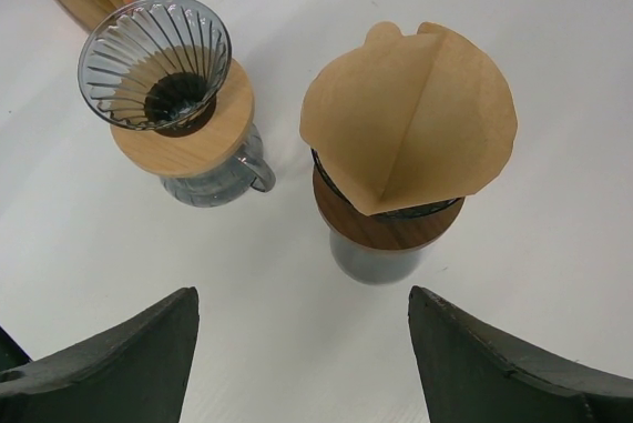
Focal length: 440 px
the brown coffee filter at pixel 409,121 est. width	10.3 centimetres
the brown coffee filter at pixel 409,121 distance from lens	25.9 centimetres
